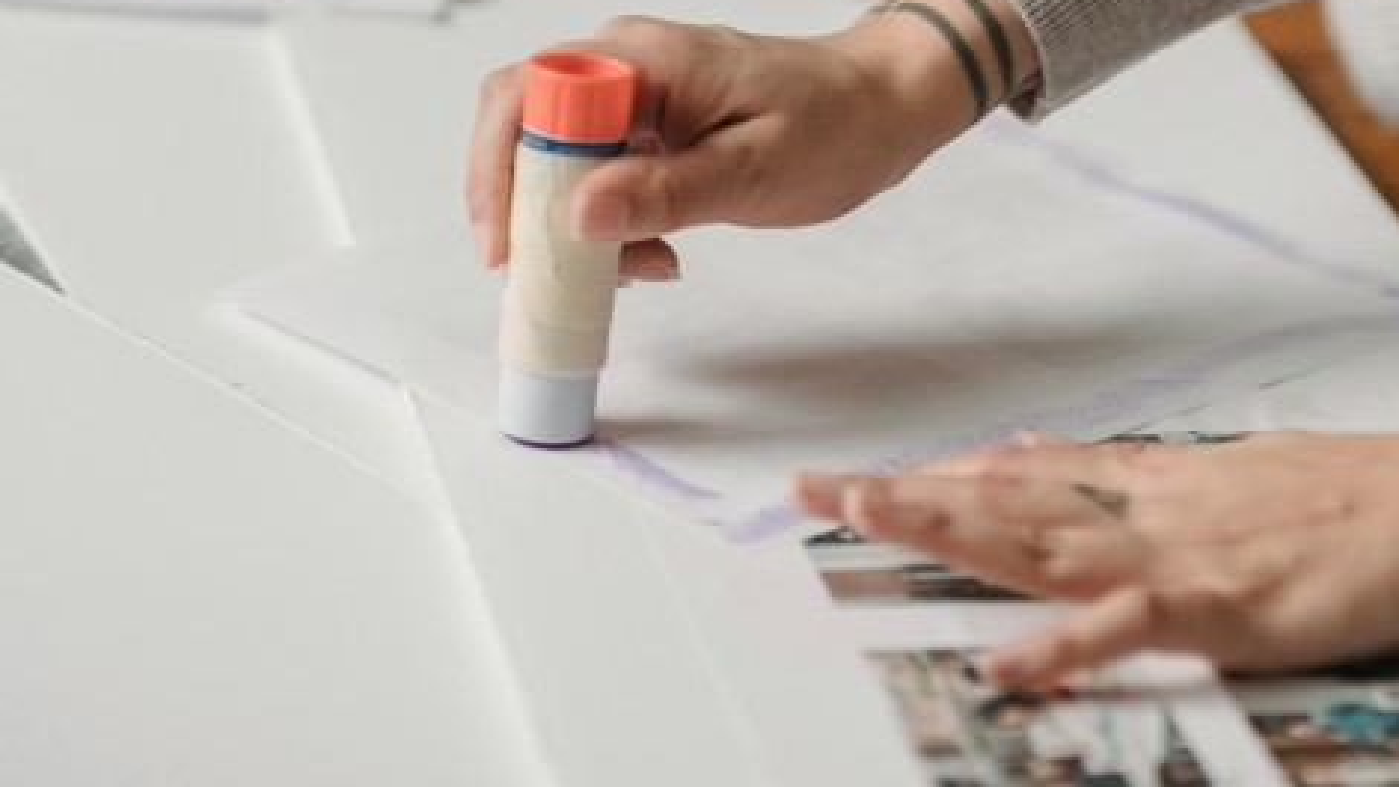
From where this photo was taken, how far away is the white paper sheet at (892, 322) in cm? 103.9cm
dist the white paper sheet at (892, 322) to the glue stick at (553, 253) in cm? 13.5cm
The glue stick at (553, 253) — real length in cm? 9.1cm
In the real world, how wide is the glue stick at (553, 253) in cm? 2.4cm
